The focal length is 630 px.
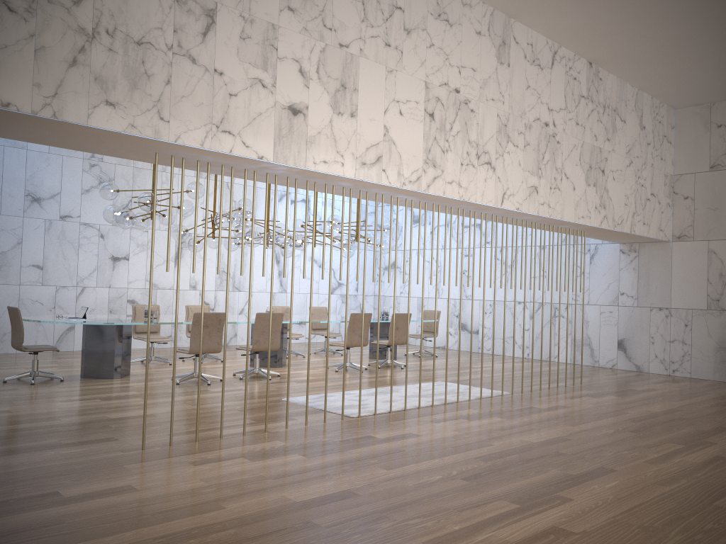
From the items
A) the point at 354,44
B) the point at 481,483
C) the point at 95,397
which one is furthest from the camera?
the point at 95,397

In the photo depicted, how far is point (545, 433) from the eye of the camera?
6330 millimetres

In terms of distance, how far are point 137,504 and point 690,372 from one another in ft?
34.6

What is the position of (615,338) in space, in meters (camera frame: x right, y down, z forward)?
(5.01, 1.32, 12.49)

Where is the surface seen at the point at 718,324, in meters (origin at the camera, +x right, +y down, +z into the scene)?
(6.29, 0.93, 11.13)

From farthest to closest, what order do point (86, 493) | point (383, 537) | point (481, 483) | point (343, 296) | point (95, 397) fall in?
1. point (343, 296)
2. point (95, 397)
3. point (481, 483)
4. point (86, 493)
5. point (383, 537)

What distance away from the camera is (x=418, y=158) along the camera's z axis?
7.00 meters

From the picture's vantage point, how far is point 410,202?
25.9 ft

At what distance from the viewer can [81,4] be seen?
4.55 metres

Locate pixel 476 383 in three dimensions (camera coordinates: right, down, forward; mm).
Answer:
(1745, 1723, 9703)

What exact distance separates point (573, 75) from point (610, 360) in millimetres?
5971

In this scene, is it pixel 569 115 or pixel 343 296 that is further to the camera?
pixel 343 296

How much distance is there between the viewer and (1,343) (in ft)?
37.1

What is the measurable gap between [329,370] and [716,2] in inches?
298

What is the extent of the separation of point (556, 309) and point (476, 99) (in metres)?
7.02

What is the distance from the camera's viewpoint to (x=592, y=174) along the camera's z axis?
9.69 m

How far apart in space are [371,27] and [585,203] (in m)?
4.74

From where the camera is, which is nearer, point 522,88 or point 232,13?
point 232,13

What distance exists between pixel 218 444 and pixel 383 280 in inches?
479

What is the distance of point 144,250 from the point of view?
43.0ft

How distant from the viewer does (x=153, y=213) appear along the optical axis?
5198 millimetres

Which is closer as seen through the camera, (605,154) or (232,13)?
(232,13)

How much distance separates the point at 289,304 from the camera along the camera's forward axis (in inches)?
616
